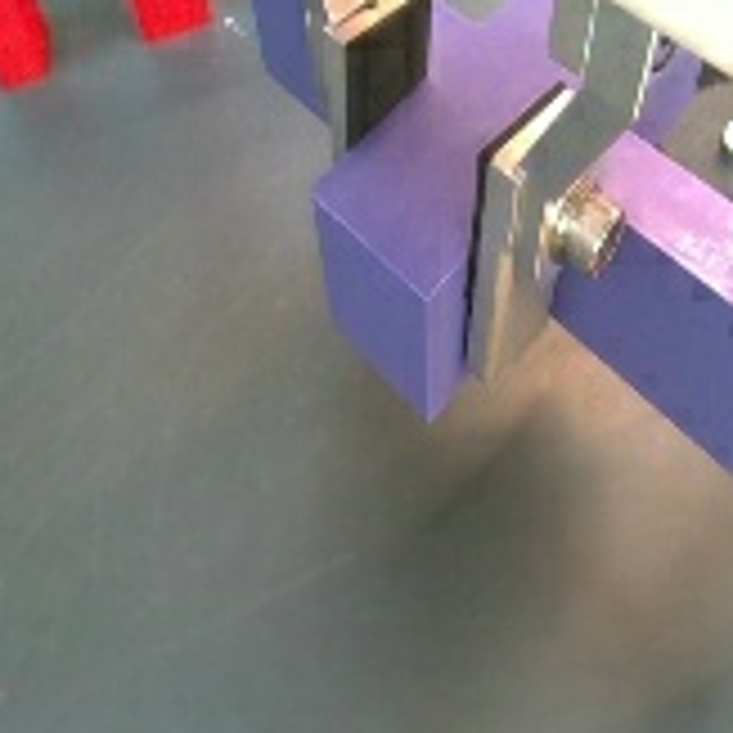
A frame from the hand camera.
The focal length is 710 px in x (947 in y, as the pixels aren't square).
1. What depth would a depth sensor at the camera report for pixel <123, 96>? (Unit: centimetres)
around 30.2 centimeters
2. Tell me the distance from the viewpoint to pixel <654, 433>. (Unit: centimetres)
around 21.3 centimeters
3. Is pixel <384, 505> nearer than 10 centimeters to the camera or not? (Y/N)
N
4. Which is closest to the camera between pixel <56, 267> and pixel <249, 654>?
pixel <249, 654>
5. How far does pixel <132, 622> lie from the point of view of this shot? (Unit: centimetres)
around 20.1 centimeters
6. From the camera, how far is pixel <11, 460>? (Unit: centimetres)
around 22.8 centimeters
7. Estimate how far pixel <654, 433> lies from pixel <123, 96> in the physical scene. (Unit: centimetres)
around 23.2 centimeters
